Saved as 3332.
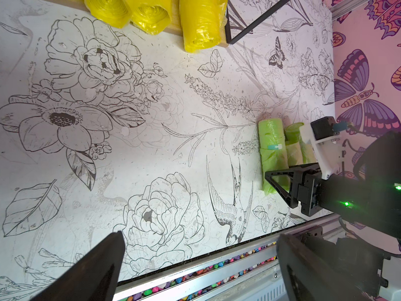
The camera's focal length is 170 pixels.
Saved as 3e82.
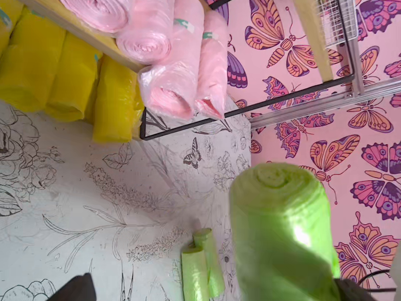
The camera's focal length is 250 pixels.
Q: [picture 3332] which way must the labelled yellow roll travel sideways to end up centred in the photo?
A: right
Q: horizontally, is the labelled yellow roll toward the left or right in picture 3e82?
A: left
